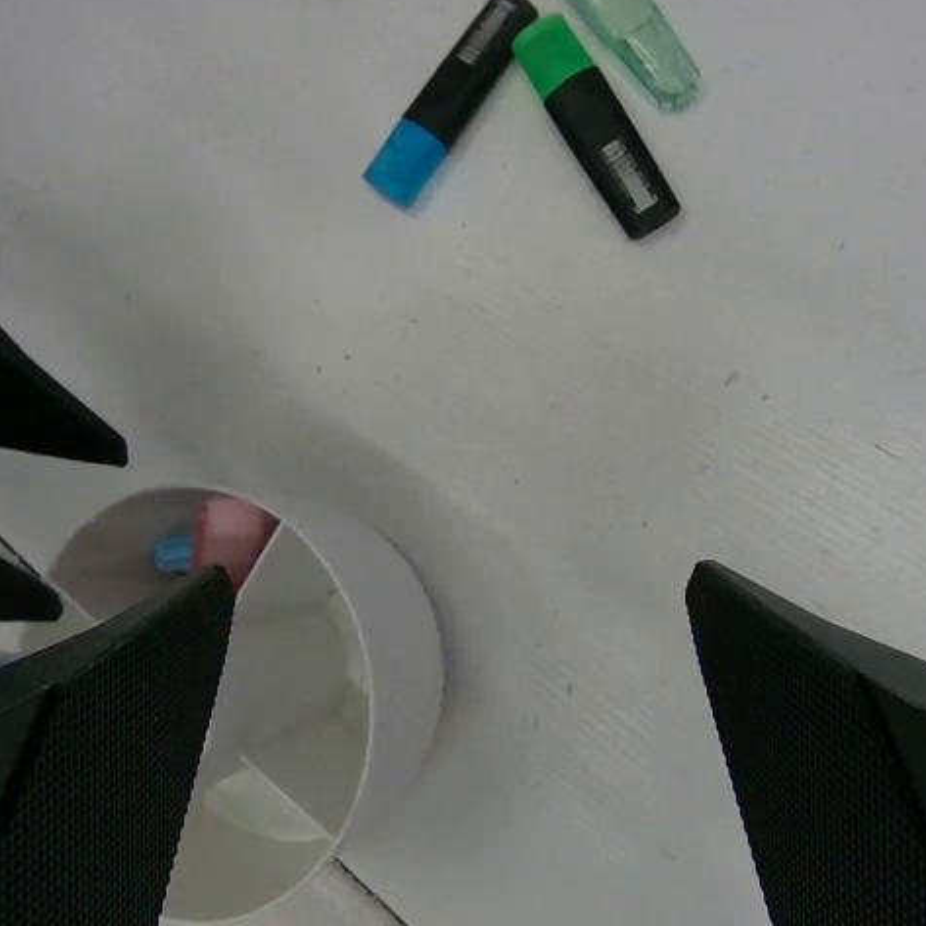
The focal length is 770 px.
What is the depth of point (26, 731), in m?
0.08
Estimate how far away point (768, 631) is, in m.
0.11
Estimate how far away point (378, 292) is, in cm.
36.0
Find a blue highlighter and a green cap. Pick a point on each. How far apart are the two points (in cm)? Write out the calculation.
Blue highlighter: at (437, 118), depth ~ 34.1 cm
Green cap: at (551, 49), depth ~ 32.7 cm
Gap across the image ~ 5.4 cm
Depth gap = 34.1 - 32.7 = 1.4 cm
Distance = sqrt(gap across the image**2 + depth gap**2) = sqrt(5.4**2 + 1.4**2) = 5.6 cm
